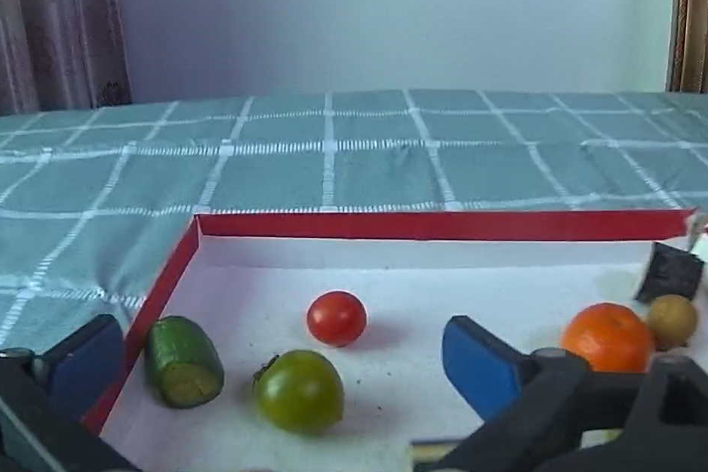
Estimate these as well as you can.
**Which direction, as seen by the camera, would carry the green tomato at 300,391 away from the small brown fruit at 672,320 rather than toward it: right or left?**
Left

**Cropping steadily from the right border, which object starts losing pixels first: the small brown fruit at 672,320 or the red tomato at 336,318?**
The small brown fruit

